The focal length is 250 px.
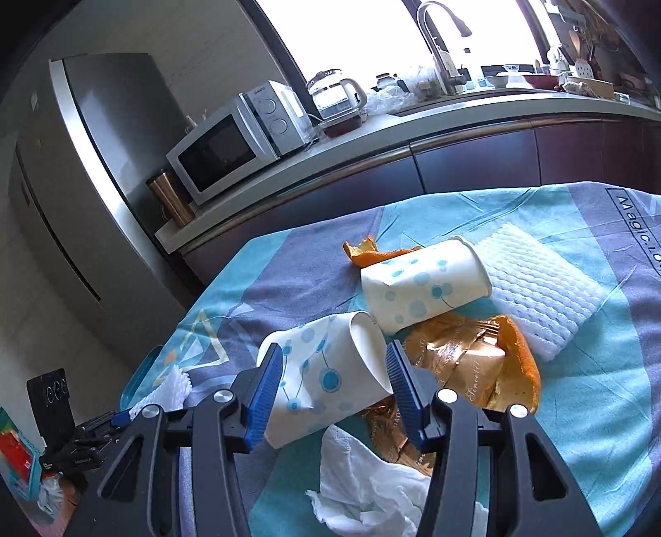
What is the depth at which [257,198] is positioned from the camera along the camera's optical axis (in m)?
0.570

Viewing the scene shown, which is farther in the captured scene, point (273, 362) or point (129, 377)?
point (129, 377)

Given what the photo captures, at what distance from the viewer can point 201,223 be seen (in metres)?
0.625

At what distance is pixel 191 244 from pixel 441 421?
0.780 metres

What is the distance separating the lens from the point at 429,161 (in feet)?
1.582

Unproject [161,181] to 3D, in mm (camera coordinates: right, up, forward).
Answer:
(-520, 321, 596)

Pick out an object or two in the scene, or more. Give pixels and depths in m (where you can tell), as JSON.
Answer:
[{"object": "microwave", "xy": [235, 140], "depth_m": 0.633}, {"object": "gold wrapper", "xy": [454, 359], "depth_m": 0.120}, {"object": "crumpled white tissue", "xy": [372, 490], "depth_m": 0.087}, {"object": "steel fridge", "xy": [82, 185]}]

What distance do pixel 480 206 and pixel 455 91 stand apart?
34.12 inches

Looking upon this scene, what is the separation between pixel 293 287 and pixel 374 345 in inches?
6.55

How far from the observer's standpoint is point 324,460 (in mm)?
113

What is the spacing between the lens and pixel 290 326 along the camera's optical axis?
9.59 inches

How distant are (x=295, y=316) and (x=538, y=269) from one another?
22.4cm

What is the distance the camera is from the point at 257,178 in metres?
0.633

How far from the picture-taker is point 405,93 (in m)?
0.716

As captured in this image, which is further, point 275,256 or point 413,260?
point 275,256

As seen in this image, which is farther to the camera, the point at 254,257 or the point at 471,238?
the point at 254,257

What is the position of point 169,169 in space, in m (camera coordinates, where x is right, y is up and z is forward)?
(-0.604, 0.433, 0.728)

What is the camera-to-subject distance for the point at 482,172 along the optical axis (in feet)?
1.554
